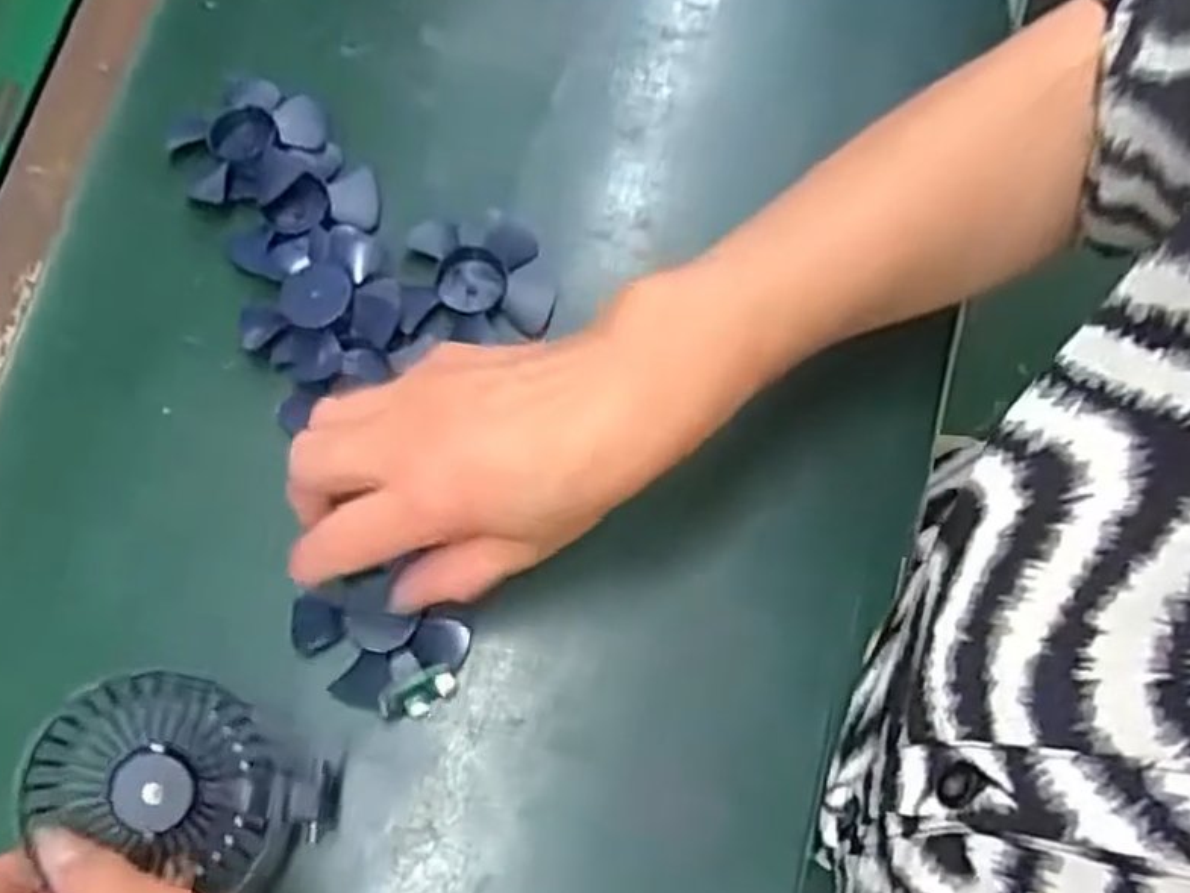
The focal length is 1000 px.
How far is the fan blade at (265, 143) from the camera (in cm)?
46.1
